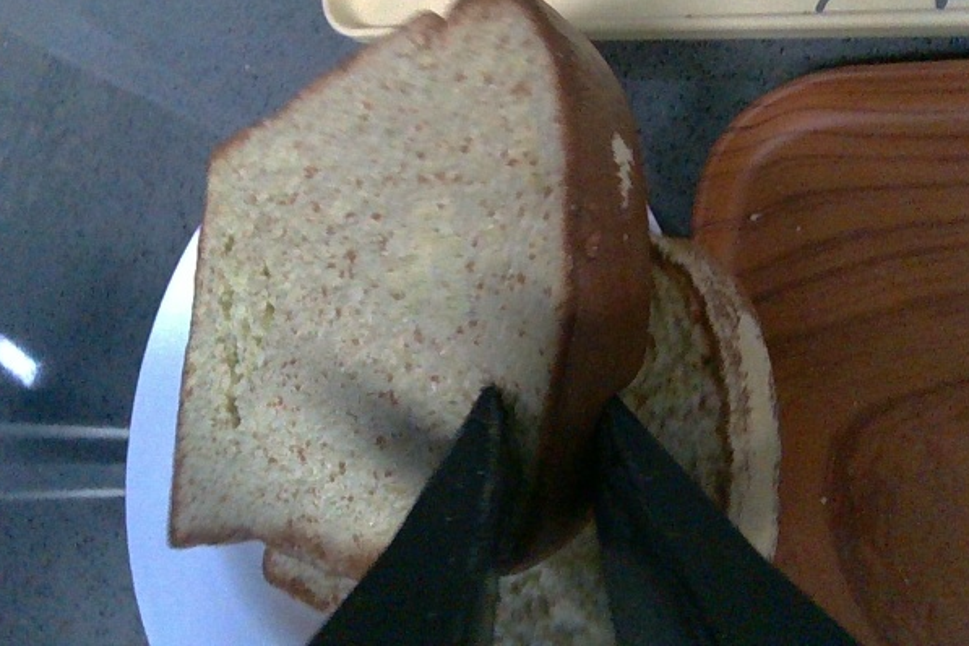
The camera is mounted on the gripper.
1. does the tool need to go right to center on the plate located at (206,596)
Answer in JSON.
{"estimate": false}
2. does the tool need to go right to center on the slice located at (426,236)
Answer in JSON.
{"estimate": false}
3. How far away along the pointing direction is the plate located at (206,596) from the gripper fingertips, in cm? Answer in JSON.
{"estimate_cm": 4.2}
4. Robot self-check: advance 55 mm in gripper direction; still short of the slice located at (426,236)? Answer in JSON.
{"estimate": false}
